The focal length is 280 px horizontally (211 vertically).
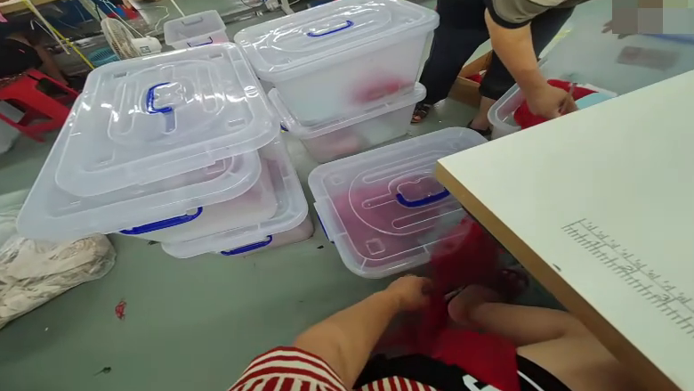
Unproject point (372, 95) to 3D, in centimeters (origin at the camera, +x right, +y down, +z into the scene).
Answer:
(9.0, -45.6, 91.9)

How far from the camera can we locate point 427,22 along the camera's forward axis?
659 mm

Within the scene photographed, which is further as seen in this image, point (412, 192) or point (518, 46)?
point (412, 192)

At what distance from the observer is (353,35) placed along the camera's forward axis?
685 mm

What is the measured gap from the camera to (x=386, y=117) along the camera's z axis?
1.134 meters

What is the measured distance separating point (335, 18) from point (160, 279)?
135.2 cm

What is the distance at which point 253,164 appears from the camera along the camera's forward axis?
19.84 inches

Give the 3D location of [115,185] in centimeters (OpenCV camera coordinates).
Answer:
(-39.4, -2.1, 46.3)

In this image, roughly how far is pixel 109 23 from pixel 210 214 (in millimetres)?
1661

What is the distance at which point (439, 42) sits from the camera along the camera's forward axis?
2.693 feet

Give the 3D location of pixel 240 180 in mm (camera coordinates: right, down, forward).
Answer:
(-183, -33, 480)

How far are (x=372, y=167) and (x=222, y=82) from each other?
1.649 ft

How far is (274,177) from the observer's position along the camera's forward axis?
33.95 inches

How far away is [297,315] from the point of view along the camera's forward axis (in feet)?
2.815

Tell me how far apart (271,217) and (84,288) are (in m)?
0.932

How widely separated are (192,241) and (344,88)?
0.733m

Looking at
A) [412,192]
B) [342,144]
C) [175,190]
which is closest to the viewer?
[175,190]

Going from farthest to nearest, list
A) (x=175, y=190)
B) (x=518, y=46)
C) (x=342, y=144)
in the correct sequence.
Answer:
(x=342, y=144), (x=518, y=46), (x=175, y=190)

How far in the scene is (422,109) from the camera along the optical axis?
1.347 metres

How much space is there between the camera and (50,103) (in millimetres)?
1482

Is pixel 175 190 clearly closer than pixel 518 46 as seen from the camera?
Yes

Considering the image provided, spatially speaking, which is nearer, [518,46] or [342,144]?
[518,46]

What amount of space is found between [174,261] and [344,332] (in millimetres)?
1038
